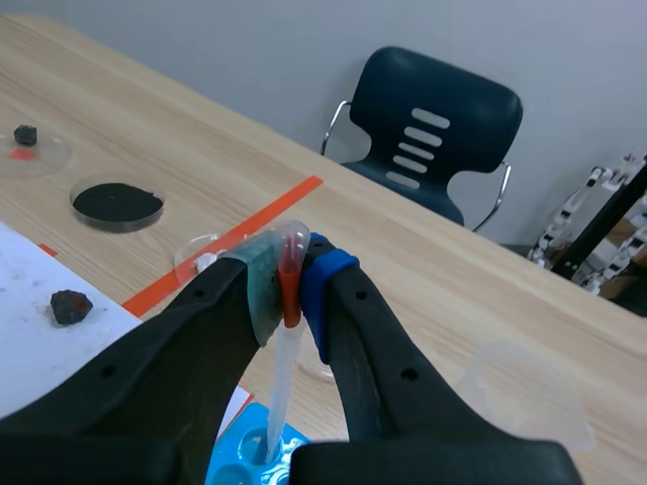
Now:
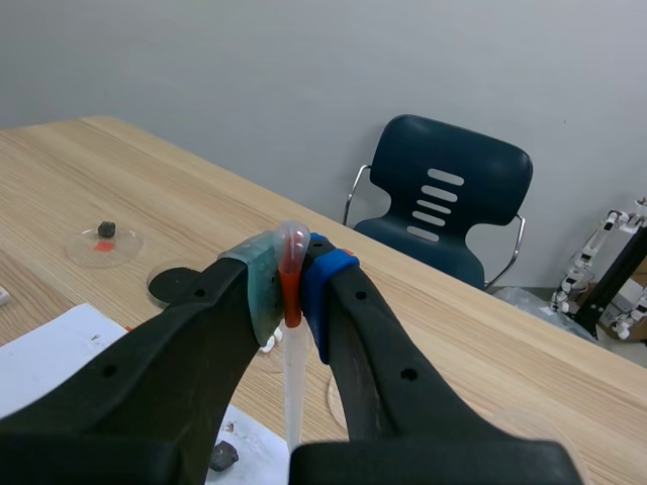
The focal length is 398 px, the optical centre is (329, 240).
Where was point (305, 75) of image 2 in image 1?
out of view
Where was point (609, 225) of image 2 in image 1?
[591, 182]
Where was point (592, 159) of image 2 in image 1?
[583, 109]
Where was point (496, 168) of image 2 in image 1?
[485, 109]
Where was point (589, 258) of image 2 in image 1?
[569, 215]
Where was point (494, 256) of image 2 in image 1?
[475, 206]
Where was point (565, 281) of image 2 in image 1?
[543, 238]
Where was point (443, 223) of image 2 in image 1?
[425, 170]
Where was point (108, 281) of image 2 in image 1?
[23, 193]
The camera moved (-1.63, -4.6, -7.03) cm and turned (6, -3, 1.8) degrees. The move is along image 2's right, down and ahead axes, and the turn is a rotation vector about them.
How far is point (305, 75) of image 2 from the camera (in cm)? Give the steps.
In image 1: out of view, so can't triangulate
Estimated depth ≈ 114.8 cm
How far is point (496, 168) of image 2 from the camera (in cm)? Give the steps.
In image 1: (485, 109)
Lens distortion: small
Without the rotation = (485, 109) rotated by (-6, 3, -1.8) degrees = (501, 146)
Parallax in y = 146 - 168 = -22 px
Pixels from centre = 146 - 240 = -94 px
Depth = (focal length · move down - pixels from centre · move ahead) / parallax = (398 · (-4.6) - (-94) · (-7.03)) / (-22) = (-1830.8 - 660.82) / (-22) = -2491.62 / (-22) = 113.3 cm
